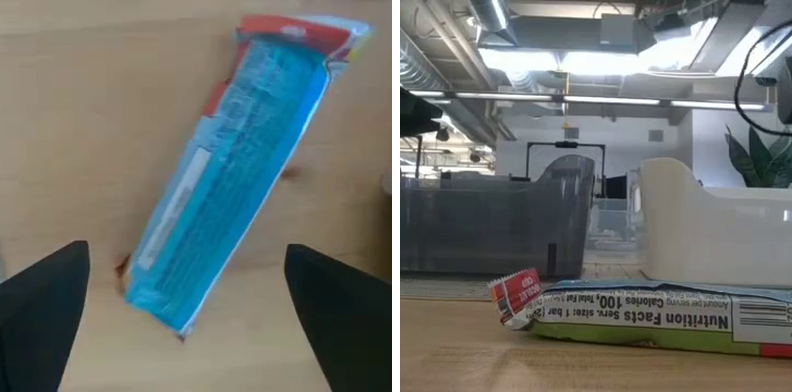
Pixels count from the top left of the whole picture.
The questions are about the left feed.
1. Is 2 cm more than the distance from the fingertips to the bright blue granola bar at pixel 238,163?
no
